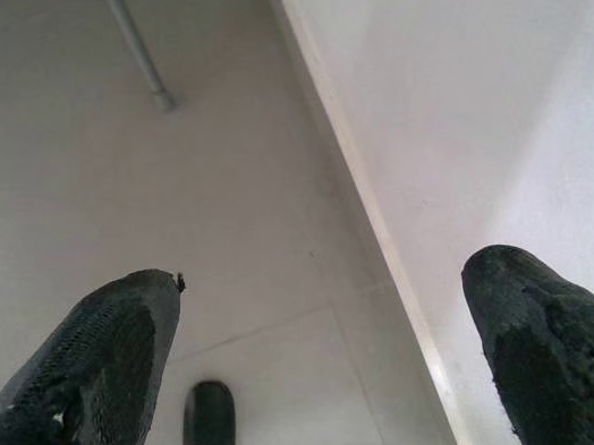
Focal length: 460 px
When the spot at (298, 306) and the spot at (144, 332) are compared by distance to the camera, the closer is the spot at (144, 332).
In camera coordinates, the spot at (41, 400) has a depth of 57 millimetres.
Measured from the camera, the spot at (332, 345) is 659 millimetres away.
Along the camera's viewing axis, the spot at (243, 375) is 643 millimetres out.
The spot at (345, 347) lies at roughly 660 millimetres from the camera.
Seen from the camera, the spot at (338, 96) lies at a depth of 592 millimetres.
The 3D distance between the spot at (332, 345) and the spot at (41, 400) comes to 627 millimetres.
